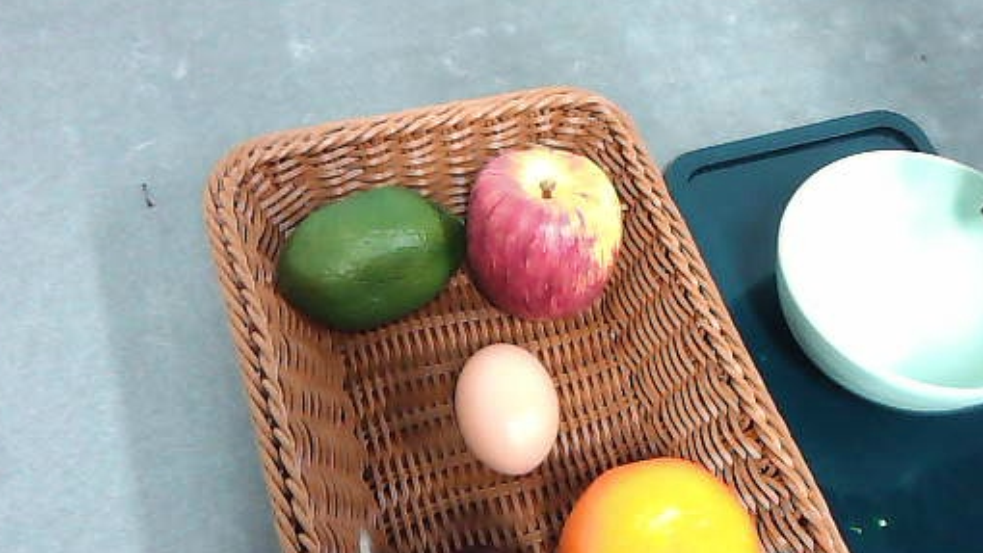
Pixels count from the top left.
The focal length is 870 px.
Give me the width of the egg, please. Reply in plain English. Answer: 4.3 centimeters, roughly.
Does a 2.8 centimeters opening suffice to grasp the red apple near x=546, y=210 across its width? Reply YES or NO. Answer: NO
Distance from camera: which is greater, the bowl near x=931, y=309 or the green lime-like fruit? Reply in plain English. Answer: The farther one is the bowl.
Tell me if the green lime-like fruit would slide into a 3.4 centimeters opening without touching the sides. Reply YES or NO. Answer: NO
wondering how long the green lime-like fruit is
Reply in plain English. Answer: Roughly 8.4 centimeters.
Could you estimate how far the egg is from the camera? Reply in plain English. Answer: The egg sits about 35.9 centimeters away.
